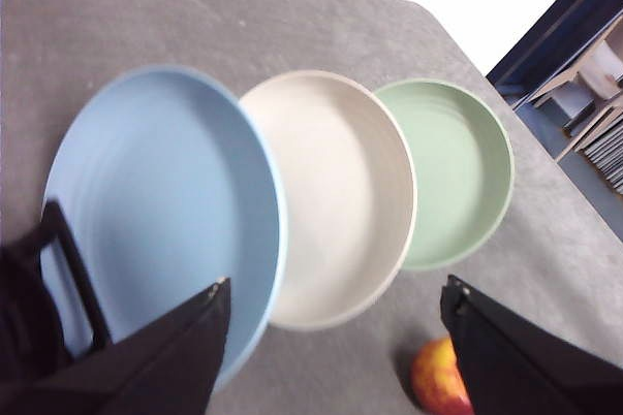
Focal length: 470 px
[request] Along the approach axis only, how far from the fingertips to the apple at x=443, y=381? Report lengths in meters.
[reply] About 0.204 m.
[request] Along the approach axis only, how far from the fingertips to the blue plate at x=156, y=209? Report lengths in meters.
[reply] About 0.176 m.
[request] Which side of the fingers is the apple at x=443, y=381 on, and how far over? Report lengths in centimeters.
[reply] 8.9 cm right.
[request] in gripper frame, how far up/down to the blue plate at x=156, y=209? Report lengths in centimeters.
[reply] 4.5 cm down.
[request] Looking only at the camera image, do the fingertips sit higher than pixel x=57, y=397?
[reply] Yes.
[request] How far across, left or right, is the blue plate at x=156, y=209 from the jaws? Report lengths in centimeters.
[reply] 12.1 cm left.
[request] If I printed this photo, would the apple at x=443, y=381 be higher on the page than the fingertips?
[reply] No.
